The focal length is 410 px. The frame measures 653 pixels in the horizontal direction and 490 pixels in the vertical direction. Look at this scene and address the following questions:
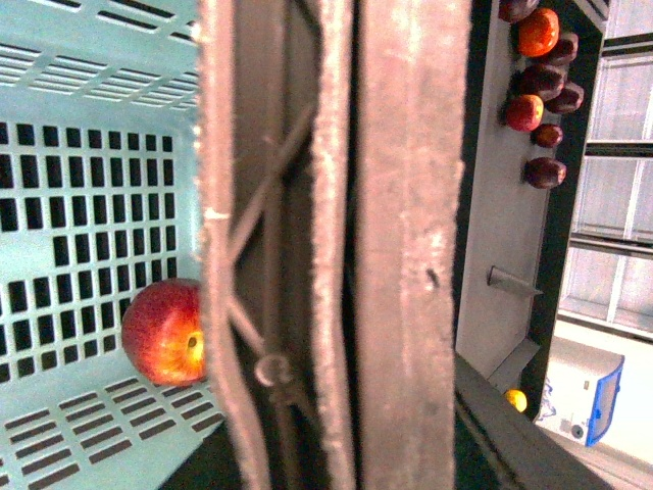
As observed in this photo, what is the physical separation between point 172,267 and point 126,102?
13.6cm

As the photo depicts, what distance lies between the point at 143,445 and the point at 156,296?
0.346 feet

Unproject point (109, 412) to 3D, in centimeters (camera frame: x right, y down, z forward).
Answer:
(-16.3, 12.3, 30.4)

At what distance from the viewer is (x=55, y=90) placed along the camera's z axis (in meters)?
0.257

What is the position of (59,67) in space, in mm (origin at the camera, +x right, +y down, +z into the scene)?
(-146, -100, 222)

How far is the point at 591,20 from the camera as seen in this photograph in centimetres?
97.6

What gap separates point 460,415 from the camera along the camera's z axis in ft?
0.269

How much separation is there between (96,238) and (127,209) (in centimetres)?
3.1

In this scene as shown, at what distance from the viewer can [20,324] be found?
0.275 m

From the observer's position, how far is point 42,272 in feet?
0.919

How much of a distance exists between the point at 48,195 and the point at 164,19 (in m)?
0.162

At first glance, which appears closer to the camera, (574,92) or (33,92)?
(33,92)

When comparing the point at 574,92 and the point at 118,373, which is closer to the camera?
the point at 118,373

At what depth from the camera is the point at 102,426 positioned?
293mm

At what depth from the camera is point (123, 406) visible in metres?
0.312

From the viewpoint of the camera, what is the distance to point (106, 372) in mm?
319

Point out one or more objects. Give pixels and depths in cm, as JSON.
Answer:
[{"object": "apple", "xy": [162, 333], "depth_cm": 29.7}]

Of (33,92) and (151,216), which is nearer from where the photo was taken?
(33,92)
